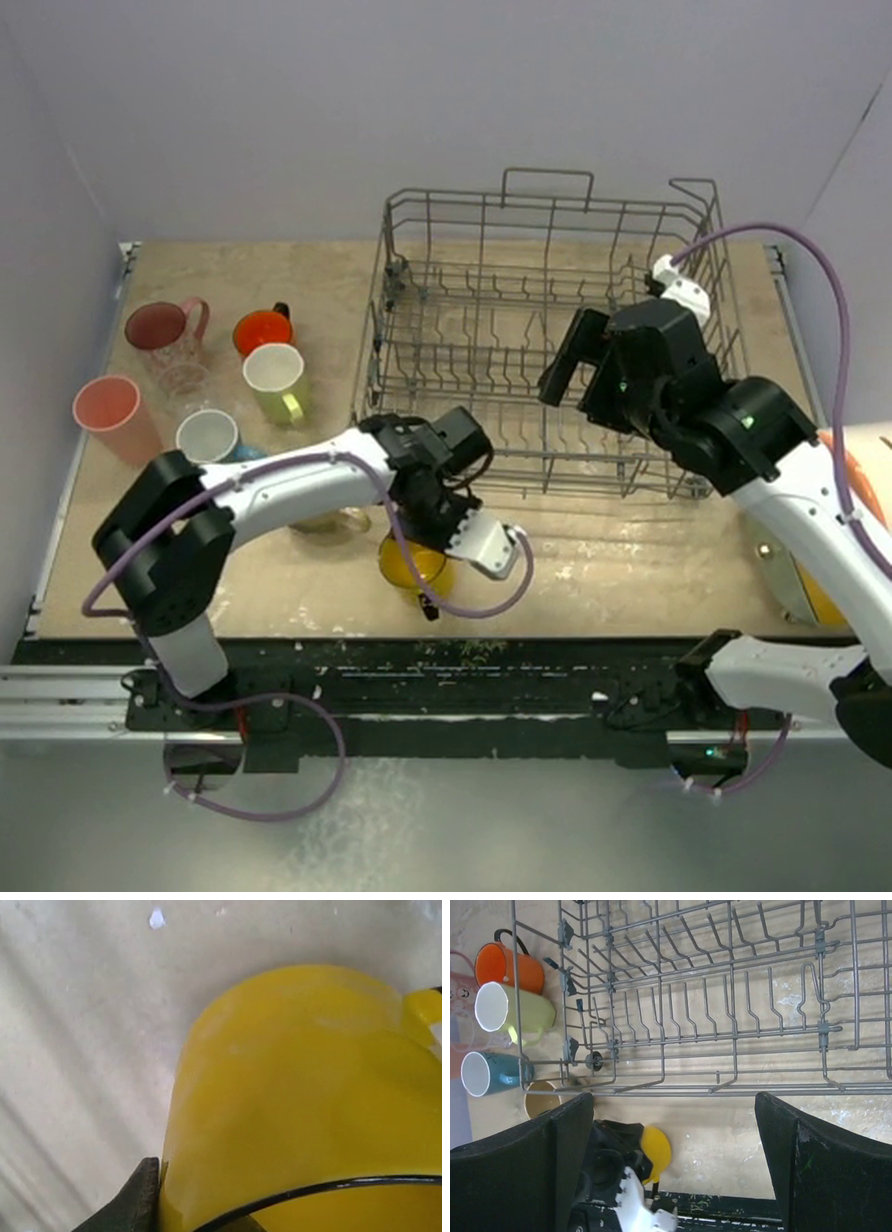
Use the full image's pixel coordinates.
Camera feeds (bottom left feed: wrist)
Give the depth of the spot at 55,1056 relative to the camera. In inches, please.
Roughly 7.1 in.
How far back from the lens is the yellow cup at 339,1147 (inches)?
Roughly 3.3 in.
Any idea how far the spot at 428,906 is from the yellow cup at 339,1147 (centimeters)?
Roughly 10.1 cm.
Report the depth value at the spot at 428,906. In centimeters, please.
Roughly 15.1 cm.
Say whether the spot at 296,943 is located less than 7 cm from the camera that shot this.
No.
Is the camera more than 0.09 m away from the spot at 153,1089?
Yes.
